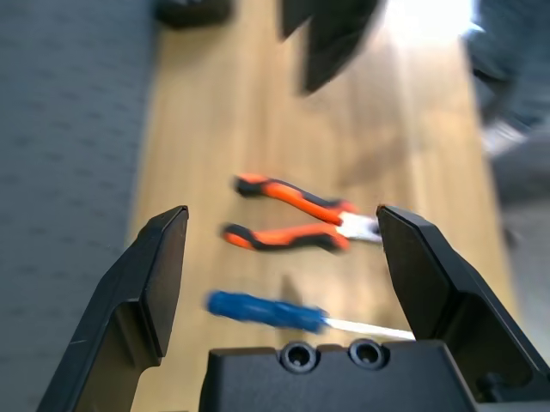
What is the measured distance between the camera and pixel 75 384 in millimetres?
61

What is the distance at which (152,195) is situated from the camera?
31.2 centimetres

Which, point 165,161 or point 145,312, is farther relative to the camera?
point 165,161

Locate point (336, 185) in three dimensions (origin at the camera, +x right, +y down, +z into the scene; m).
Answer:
(0.051, -0.018, 0.277)

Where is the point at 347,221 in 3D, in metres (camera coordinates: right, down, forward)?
(0.057, 0.011, 0.262)

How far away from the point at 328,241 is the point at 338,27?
14.7 centimetres

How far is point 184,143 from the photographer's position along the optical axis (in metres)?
0.33

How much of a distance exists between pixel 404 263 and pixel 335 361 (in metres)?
0.06

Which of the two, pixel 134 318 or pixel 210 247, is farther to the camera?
pixel 210 247

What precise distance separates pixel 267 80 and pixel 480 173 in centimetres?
20.8

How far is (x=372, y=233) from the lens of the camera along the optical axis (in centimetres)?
25.5

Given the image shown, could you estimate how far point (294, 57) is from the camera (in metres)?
0.34

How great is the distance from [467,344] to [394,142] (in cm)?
22.0

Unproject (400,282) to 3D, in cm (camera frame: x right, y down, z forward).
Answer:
(4.2, 2.5, 11.3)

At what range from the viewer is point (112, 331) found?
0.242 feet

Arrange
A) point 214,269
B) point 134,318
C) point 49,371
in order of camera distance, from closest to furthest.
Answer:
1. point 134,318
2. point 49,371
3. point 214,269

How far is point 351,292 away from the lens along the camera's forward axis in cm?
24.7

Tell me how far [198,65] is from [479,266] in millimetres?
325

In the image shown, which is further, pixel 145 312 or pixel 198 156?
pixel 198 156

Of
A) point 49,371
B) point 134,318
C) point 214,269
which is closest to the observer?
point 134,318

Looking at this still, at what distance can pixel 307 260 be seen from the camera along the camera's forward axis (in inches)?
10.31

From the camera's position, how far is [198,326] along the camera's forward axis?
0.863 feet

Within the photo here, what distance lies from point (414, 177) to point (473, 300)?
200 millimetres
